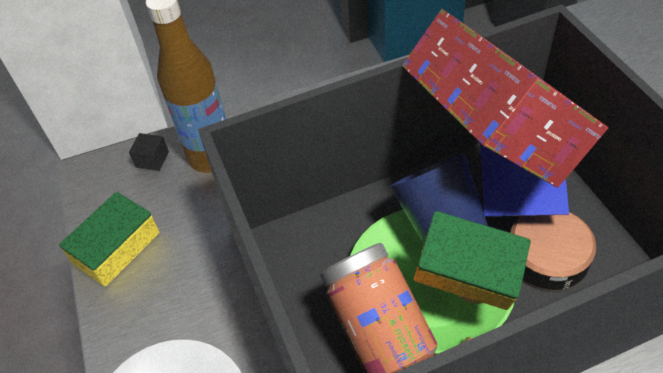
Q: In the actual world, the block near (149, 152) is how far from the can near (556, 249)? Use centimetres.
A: As the crow flies, the block near (149, 152) to the can near (556, 249) is 47.5 cm.
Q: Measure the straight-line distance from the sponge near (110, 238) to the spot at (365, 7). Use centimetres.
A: Measured point to point, the sponge near (110, 238) and the spot at (365, 7) are 145.2 cm apart.
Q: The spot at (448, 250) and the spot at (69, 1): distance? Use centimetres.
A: The spot at (448, 250) and the spot at (69, 1) sit about 127.9 cm from each other.
